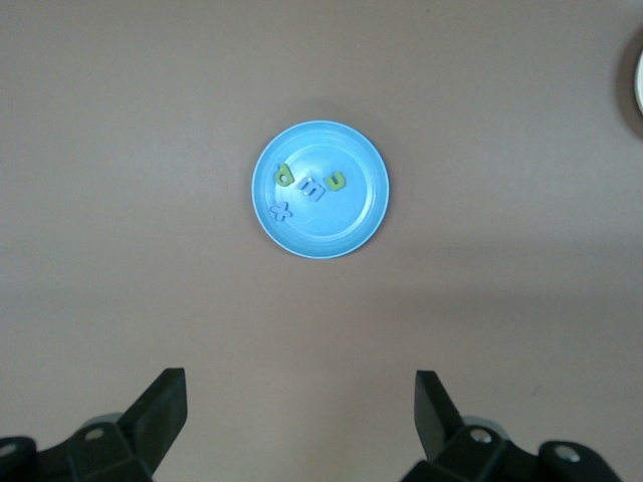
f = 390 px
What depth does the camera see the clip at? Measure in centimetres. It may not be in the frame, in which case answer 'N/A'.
N/A
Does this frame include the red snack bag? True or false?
False
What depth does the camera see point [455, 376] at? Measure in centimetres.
62
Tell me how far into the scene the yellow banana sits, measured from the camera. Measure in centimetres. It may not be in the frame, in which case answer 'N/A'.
N/A
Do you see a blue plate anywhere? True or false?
True
